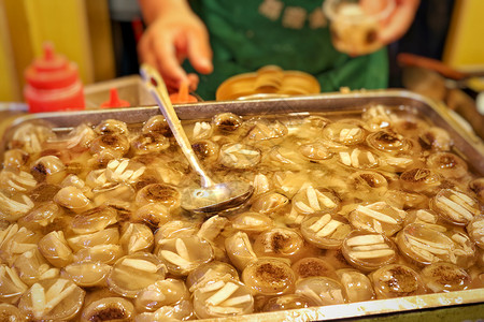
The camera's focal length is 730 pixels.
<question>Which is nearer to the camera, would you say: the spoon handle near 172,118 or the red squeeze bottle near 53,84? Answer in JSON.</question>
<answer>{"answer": "spoon handle"}</answer>
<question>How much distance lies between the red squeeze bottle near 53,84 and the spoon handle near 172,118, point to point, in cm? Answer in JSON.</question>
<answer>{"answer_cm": 31.9}</answer>
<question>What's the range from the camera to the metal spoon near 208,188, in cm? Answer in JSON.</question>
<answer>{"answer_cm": 82.2}</answer>
